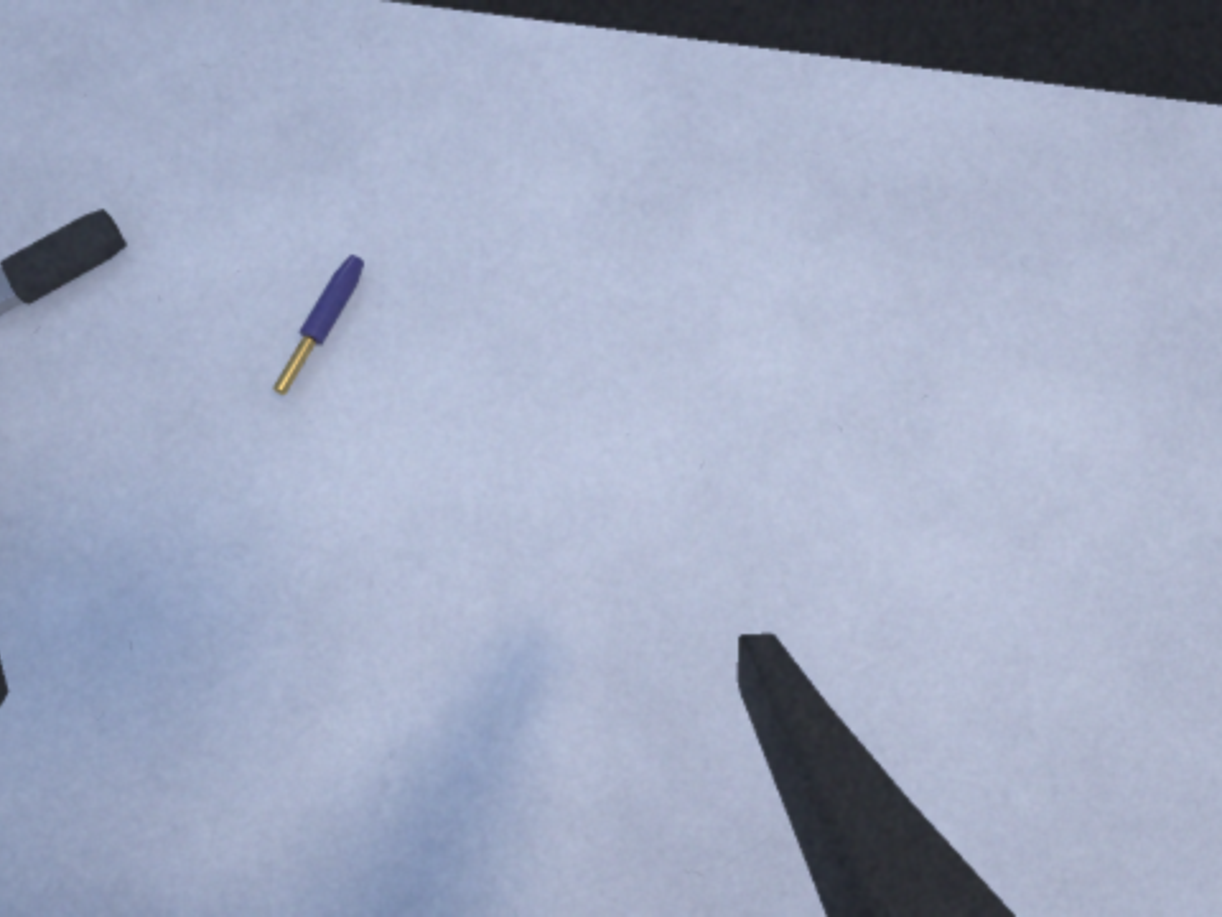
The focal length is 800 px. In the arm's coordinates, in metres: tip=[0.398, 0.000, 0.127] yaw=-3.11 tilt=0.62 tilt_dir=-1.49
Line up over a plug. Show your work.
Plug: at (322, 319)
Spot straight below the gripper: (455, 688)
Error right in the image ≈ -0.038 m
Error up in the image ≈ 0.098 m
Image right, in the arm's axes = (cos(yaw), sin(yaw)) = (cos(-3.11), sin(-3.11)) = (-1.000, -0.032)
Image up, in the arm's axes = (-sin(yaw), cos(yaw)) = (0.032, -1.000)
Move = error right · image right + error up · image up = -0.038 · (-1.000, -0.032) + 0.098 · (0.032, -1.000) = (0.041, -0.097) m
Target = tip + move = (0.398, 0.000) + (0.041, -0.097) = (0.439, -0.097) m
Distance to move = √(0.041² + (-0.097)²) = 0.105 m
Lined up before moving (within 0.02 m)? 0.105 ≥ 0.02, so no
